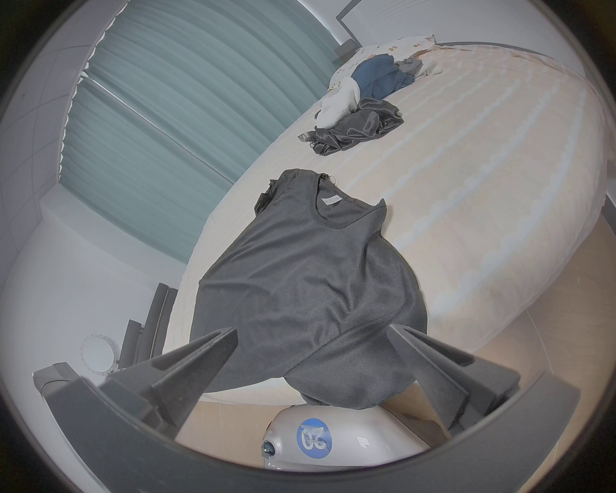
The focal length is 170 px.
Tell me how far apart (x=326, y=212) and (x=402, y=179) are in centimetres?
12.9

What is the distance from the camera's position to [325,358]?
0.503 feet

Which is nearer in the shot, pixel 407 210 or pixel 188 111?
pixel 407 210

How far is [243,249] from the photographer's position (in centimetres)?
42.6

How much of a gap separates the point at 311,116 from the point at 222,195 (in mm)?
1387

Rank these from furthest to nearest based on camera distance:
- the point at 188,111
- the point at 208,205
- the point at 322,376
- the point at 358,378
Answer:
the point at 208,205 > the point at 188,111 > the point at 322,376 > the point at 358,378

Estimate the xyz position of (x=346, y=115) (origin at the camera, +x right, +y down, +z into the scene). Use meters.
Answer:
(0.098, -0.327, 0.343)

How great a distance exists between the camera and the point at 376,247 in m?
0.178

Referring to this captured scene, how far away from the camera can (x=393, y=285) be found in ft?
0.484

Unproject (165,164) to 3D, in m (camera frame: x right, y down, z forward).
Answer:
(-1.526, -0.877, 1.322)

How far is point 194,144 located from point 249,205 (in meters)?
1.406

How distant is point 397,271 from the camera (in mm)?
150

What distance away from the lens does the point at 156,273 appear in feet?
5.818

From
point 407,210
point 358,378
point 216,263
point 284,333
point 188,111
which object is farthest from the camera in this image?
point 188,111

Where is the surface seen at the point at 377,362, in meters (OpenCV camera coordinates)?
(0.062, 0.103, 0.123)

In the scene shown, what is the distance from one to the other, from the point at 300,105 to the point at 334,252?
66.21 inches

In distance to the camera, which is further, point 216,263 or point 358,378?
point 216,263

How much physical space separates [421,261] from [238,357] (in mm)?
313

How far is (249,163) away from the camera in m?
1.558

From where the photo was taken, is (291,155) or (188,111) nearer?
(291,155)

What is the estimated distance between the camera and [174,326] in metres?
0.653

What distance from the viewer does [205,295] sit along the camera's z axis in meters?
0.481

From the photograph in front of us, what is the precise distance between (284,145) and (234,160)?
3.229ft
